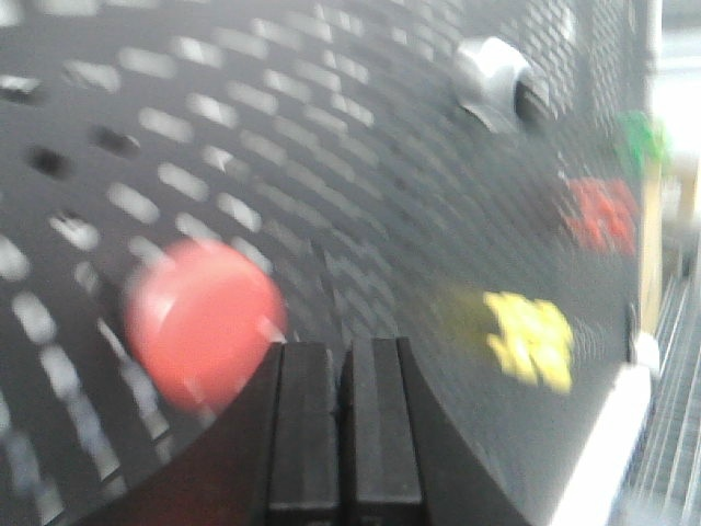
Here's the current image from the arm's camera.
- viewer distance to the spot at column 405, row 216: 26.8 centimetres
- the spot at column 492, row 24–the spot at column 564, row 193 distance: 18.6 centimetres
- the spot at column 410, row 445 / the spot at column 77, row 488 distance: 11.9 centimetres
